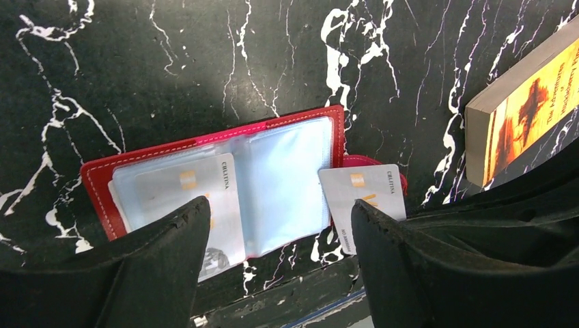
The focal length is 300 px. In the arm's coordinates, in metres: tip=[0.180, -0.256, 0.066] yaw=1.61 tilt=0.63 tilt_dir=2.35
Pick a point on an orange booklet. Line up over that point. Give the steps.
Orange booklet: at (526, 116)
Spot straight below the gripper: (248, 168)
Error right in the image ≈ 0.299 m
Error up in the image ≈ -0.005 m, after correcting for the viewing angle (in raw pixels, the point is above the landing spot)
Image right, in the arm's axes = (cos(yaw), sin(yaw)) = (cos(1.61), sin(1.61)) = (-0.039, 0.999)
Image up, in the arm's axes = (-sin(yaw), cos(yaw)) = (-0.999, -0.039)
Move = error right × image right + error up × image up = 0.299 × (-0.039, 0.999) + (-0.005) × (-0.999, -0.039) = (-0.007, 0.299) m
Target = tip + move = (0.180, -0.256) + (-0.007, 0.299) = (0.173, 0.043) m
Length of the move = √((-0.007)² + 0.299²) = 0.299 m
Lined up before moving (within 0.02 m)? 0.299 ≥ 0.02, so no
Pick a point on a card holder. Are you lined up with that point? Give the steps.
Card holder: at (102, 181)
Spot straight below the gripper: (248, 168)
Error right in the image ≈ -0.077 m
Error up in the image ≈ 0.007 m, after correcting for the viewing angle (in raw pixels, the point is below the landing spot)
Image right, in the arm's axes = (cos(yaw), sin(yaw)) = (cos(1.61), sin(1.61)) = (-0.039, 0.999)
Image up, in the arm's axes = (-sin(yaw), cos(yaw)) = (-0.999, -0.039)
Move = error right × image right + error up × image up = -0.077 × (-0.039, 0.999) + 0.007 × (-0.999, -0.039) = (-0.004, -0.077) m
Target = tip + move = (0.180, -0.256) + (-0.004, -0.077) = (0.176, -0.333) m
Length of the move = √((-0.004)² + (-0.077)²) = 0.077 m
Lined up (within 0.02 m)? 0.077 ≥ 0.02, so no
